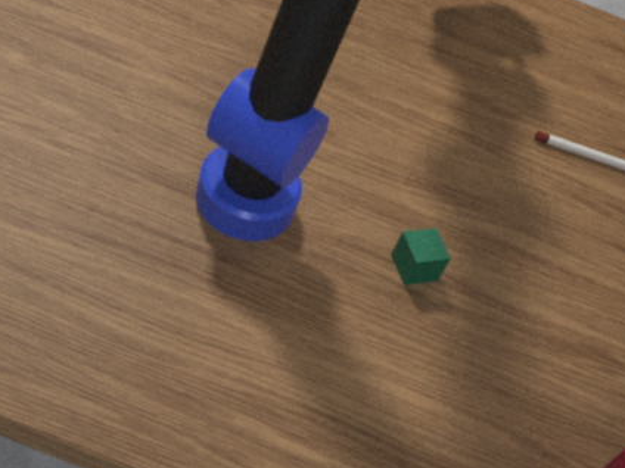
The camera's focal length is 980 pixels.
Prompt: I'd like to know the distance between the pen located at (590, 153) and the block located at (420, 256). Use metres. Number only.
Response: 0.274

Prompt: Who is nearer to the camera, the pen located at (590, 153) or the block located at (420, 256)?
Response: block

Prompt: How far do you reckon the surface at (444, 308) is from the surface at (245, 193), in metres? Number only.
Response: 0.193

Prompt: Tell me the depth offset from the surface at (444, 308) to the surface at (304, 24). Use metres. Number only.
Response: -0.138

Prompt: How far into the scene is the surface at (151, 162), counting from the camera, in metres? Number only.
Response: 0.842

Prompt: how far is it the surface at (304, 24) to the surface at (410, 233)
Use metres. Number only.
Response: 0.217

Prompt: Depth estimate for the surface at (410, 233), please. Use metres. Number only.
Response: 0.823

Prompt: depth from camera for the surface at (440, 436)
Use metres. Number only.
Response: 0.745

